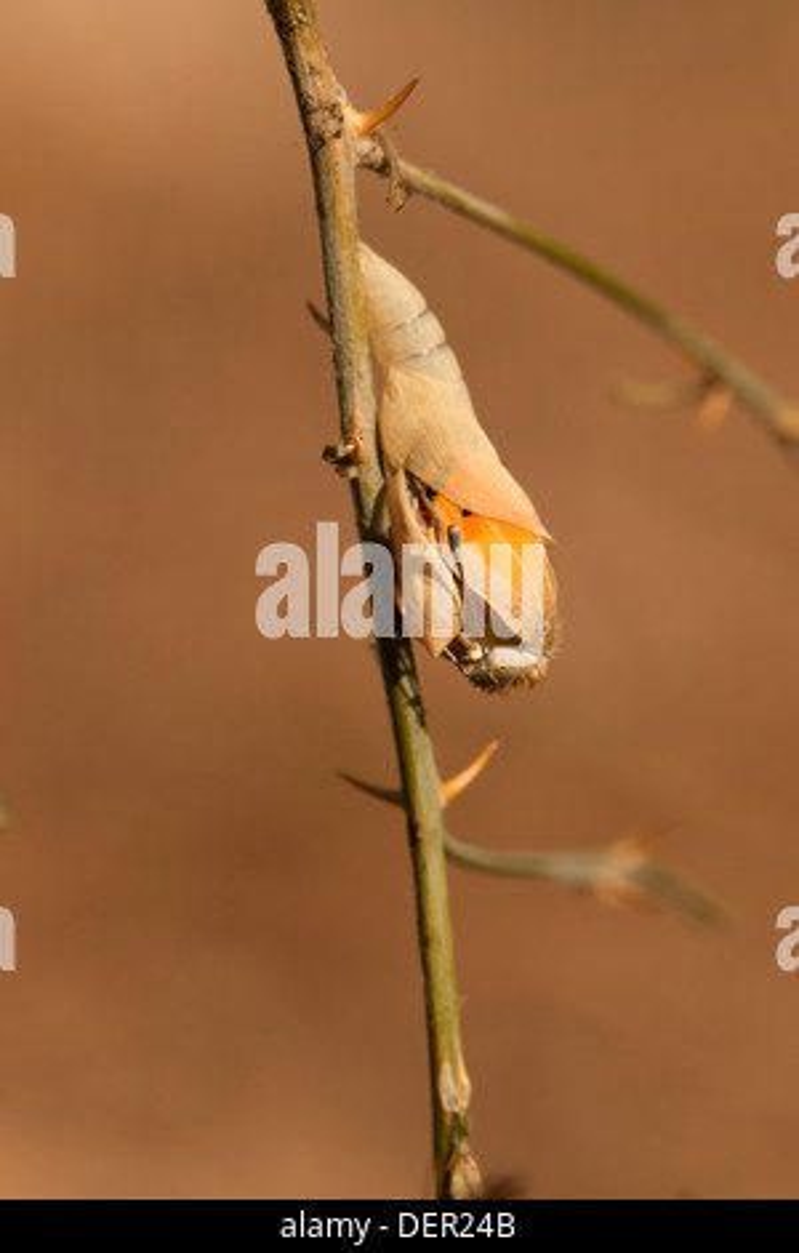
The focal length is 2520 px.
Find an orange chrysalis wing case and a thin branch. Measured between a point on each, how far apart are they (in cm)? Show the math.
Orange chrysalis wing case: at (456, 502), depth ≈ 13.8 cm
Thin branch: at (600, 878), depth ≈ 12.2 cm
Gap across the image ≈ 2.0 cm
Depth gap = 13.8 − 12.2 = 1.6 cm
Total distance = √(gap across the image² + depth gap²) = √(2.0² + 1.6²) = 2.6 cm
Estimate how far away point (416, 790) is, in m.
0.13
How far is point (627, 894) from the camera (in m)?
0.12
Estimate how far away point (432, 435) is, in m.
0.14
